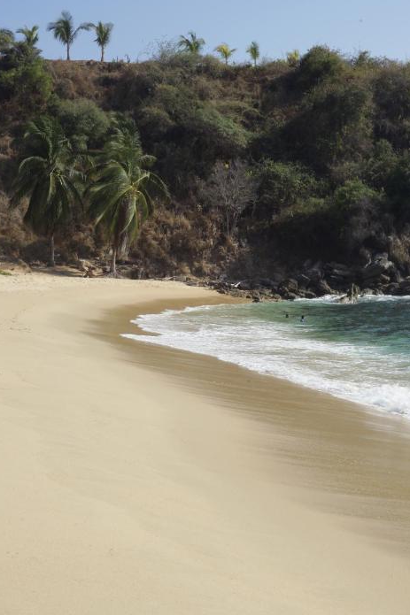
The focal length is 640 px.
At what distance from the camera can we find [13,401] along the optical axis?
625 cm

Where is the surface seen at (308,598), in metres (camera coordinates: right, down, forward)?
(0.50, 1.41, 3.15)

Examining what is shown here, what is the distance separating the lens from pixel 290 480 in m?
5.27

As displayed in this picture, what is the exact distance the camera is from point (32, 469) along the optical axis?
14.1 ft

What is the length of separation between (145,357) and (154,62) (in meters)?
39.1

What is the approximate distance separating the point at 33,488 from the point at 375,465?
3271mm

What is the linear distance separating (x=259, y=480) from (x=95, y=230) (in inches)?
1279

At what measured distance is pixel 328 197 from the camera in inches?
1491

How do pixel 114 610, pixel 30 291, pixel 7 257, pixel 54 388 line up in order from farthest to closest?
pixel 7 257 > pixel 30 291 > pixel 54 388 > pixel 114 610

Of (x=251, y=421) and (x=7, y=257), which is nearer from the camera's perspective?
(x=251, y=421)

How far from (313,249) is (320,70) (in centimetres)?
1538

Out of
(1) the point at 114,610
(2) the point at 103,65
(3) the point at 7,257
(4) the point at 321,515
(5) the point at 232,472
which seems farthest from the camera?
(2) the point at 103,65

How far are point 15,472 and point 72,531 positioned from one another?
3.07ft

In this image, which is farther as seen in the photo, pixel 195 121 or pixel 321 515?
pixel 195 121

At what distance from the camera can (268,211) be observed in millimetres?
38815

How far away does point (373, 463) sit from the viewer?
5.97 m

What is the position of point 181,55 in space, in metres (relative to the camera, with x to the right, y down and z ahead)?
(-1.73, -18.23, 46.20)

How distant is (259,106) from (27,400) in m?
42.6

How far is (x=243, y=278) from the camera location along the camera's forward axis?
3570 centimetres

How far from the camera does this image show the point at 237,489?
15.8 ft

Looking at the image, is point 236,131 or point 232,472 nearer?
point 232,472

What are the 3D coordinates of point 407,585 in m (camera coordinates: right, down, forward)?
(1.10, 1.50, 3.49)

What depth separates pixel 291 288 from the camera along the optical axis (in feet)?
104
